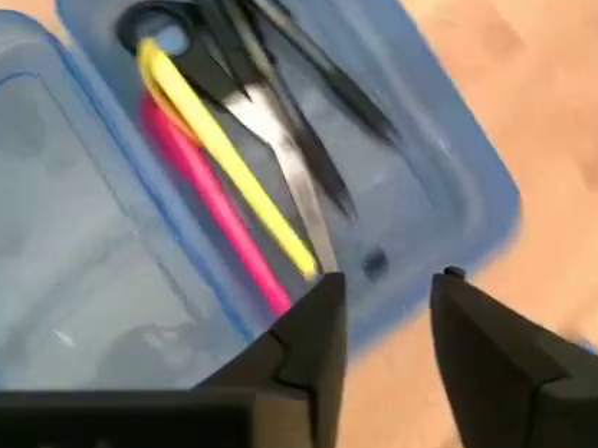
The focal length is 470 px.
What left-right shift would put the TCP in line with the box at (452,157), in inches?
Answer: right by 2.0
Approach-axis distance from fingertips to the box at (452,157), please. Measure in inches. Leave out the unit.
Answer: 6.1
